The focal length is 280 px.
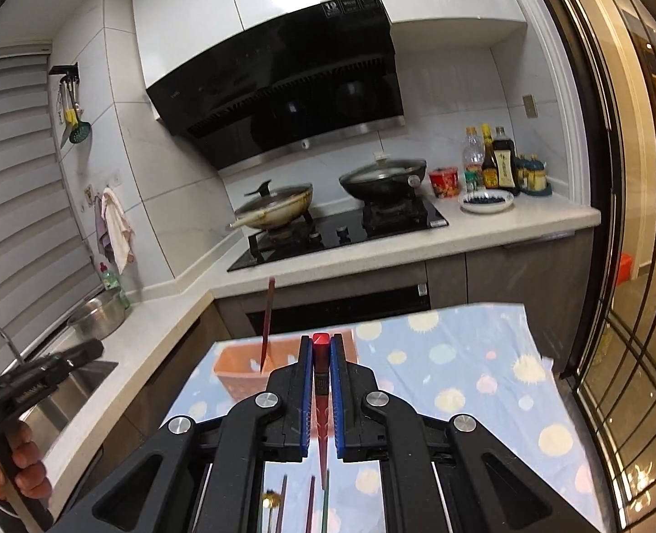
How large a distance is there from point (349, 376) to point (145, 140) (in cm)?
109.9

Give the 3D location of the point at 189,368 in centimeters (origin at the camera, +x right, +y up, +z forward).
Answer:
(-39.5, -28.9, 69.9)

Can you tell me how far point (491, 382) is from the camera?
34.6cm

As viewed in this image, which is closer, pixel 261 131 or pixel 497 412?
pixel 497 412

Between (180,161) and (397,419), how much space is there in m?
1.217

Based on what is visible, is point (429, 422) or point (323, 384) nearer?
point (429, 422)

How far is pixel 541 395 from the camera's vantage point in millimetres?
285

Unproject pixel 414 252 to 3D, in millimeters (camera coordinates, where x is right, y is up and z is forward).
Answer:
(228, 37, 718)

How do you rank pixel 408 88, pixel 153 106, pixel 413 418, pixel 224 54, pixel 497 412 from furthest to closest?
pixel 408 88, pixel 153 106, pixel 224 54, pixel 497 412, pixel 413 418

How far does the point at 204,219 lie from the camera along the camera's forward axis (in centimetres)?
111.6

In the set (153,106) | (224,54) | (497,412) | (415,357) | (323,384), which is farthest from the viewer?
(153,106)

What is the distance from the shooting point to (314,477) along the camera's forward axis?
29.0 centimetres

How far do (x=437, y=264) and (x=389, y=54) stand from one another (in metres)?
0.685

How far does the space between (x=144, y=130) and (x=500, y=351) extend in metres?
1.229

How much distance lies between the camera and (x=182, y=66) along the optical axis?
708mm

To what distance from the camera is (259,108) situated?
973 millimetres

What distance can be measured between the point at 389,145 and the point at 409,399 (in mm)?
1067

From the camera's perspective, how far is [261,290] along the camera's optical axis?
842 millimetres

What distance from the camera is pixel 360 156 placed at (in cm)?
117.6

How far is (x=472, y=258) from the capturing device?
0.711 meters

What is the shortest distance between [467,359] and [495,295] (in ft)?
1.457

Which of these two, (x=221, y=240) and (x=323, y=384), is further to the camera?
(x=221, y=240)

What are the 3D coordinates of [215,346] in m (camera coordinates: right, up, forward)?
(-0.278, -0.197, 0.638)
